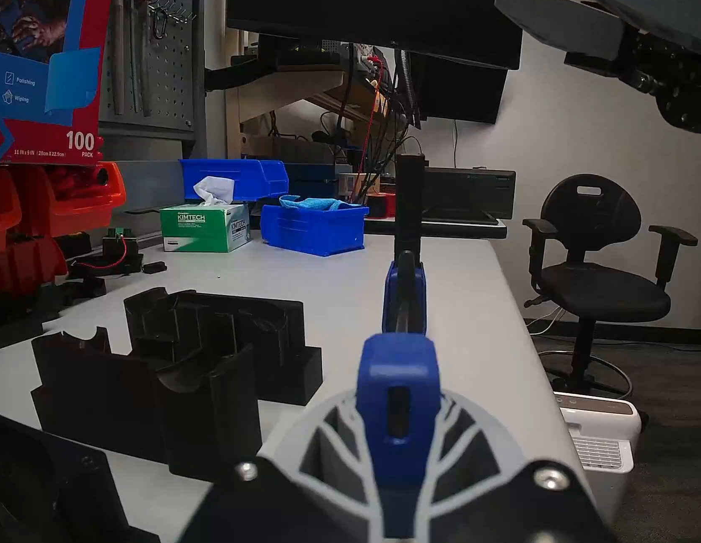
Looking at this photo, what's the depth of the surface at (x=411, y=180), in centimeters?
About 24.5 centimeters.
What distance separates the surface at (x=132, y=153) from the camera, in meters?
Its depth is about 0.747 meters.
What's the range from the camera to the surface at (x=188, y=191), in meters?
It's roughly 0.821 meters from the lens.
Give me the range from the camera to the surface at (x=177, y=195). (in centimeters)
Somewhere near 80.5 centimeters.
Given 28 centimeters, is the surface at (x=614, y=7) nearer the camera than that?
Yes.
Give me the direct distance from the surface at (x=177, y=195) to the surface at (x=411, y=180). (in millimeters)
About 679 millimeters.
